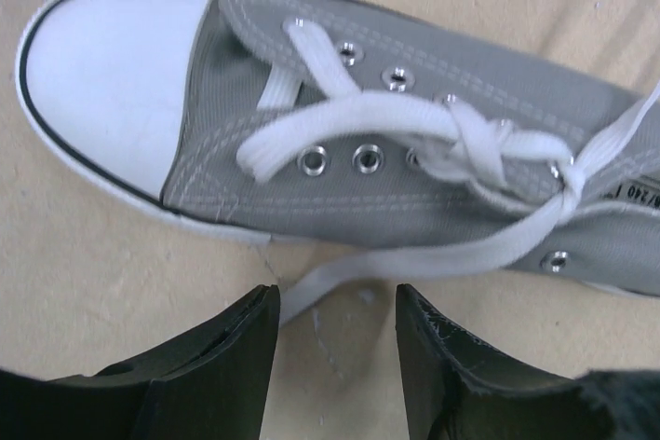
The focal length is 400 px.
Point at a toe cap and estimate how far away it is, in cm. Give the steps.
Position in the image: (105, 69)
Edges: (23, 67), (183, 99)
Size in pixels = √((183 - 23)² + (99 - 67)²) = 163 px
True size ≈ 4.7 cm
Distance = focal length × true size / size in pixels = 400 × 4.7 / 163 = 11.5 cm
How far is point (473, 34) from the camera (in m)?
0.162
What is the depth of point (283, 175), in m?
0.117
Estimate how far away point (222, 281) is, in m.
0.156
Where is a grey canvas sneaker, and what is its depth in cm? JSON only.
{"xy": [319, 120], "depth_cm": 10.1}
